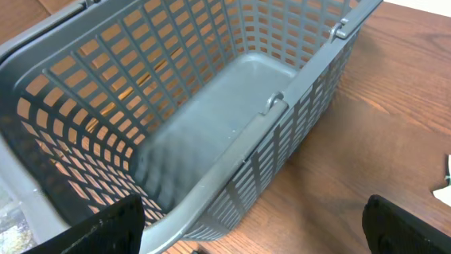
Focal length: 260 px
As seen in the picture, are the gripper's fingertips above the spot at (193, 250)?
yes

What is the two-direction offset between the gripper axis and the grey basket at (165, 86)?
left 149 mm, then down 78 mm

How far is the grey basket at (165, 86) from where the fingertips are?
394 mm

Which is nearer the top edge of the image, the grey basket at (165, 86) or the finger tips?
the grey basket at (165, 86)

